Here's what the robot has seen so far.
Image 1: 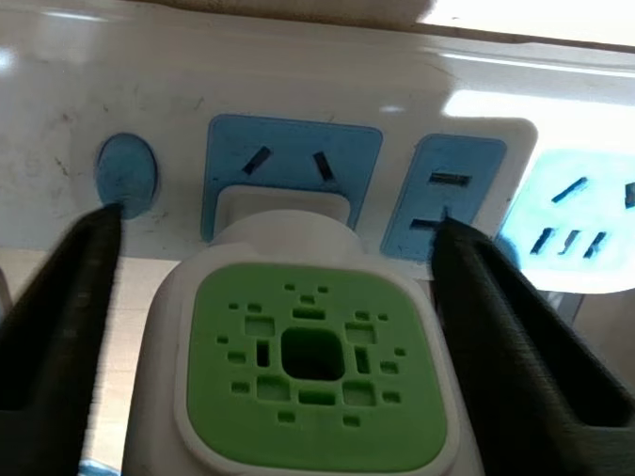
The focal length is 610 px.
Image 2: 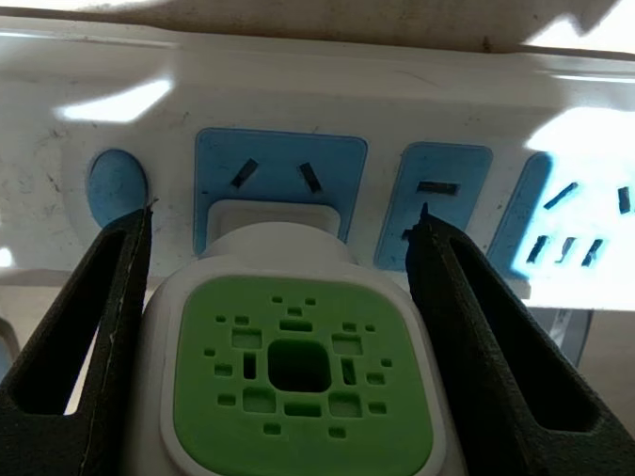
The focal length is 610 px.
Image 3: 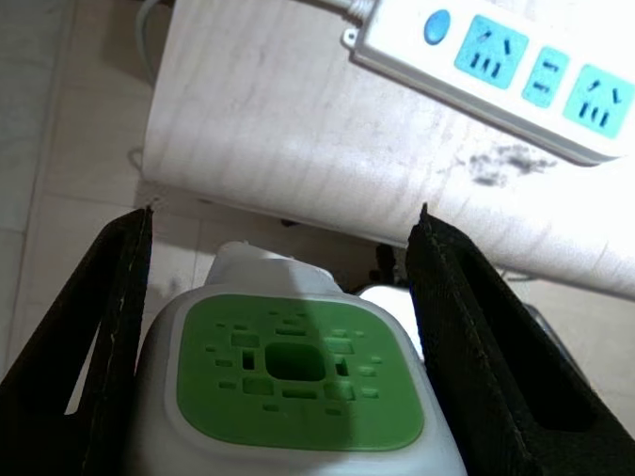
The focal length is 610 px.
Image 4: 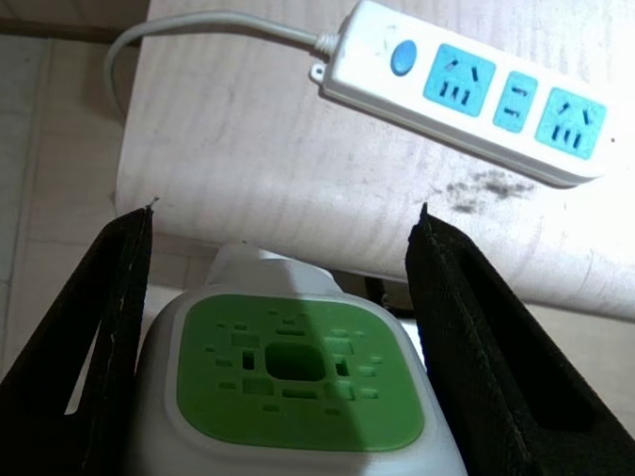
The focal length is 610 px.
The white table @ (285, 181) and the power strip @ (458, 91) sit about 10.9 centimetres from each other.
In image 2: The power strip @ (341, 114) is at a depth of 12.2 centimetres.
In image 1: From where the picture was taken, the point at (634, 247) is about 15.1 centimetres away.
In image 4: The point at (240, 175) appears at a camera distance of 36.1 centimetres.
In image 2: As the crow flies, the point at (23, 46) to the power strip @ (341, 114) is 7.0 centimetres.
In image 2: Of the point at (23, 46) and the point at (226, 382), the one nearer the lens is the point at (226, 382).
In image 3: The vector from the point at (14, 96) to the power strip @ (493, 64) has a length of 93.1 centimetres.
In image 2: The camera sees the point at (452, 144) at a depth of 13.6 centimetres.
